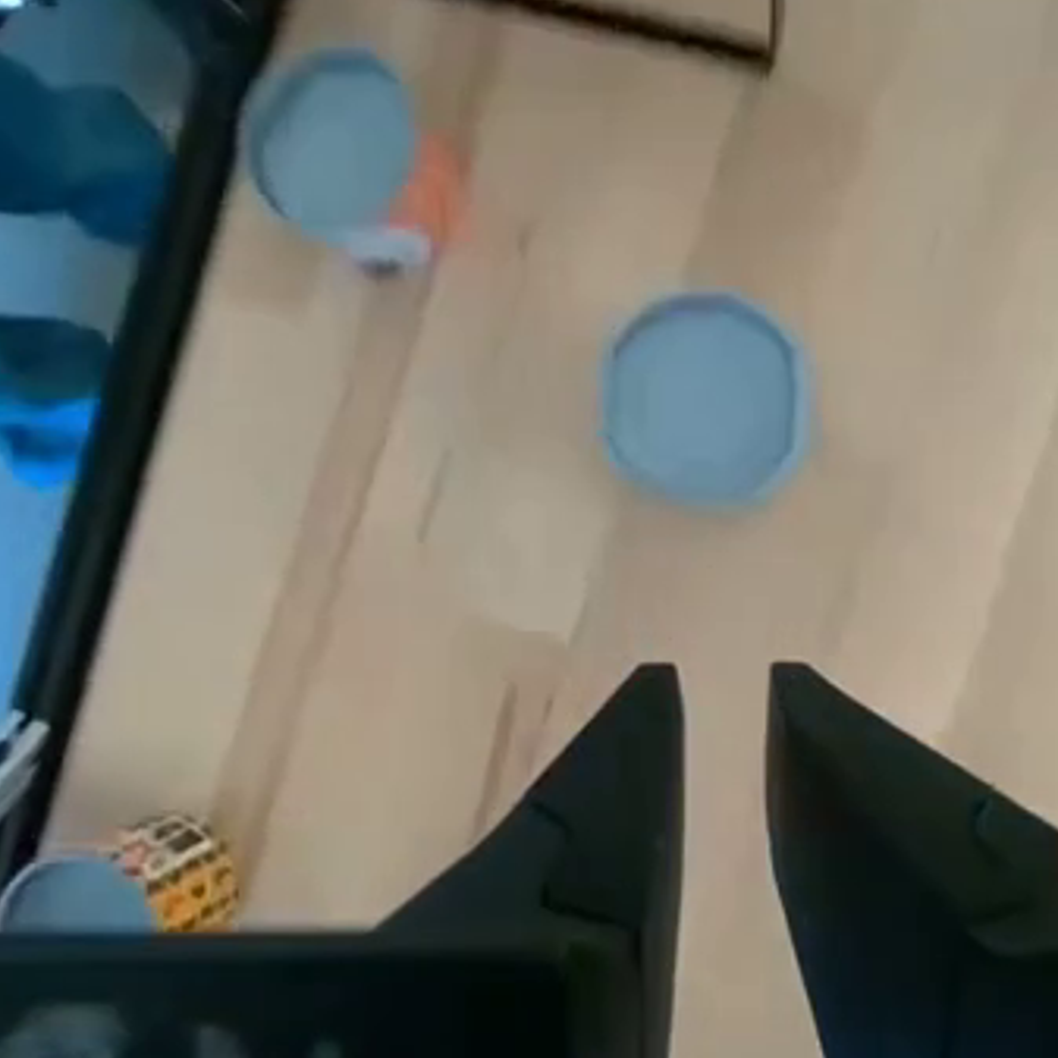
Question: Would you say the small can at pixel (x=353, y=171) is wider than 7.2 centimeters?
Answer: no

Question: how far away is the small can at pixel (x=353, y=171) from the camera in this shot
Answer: 34.4 centimeters

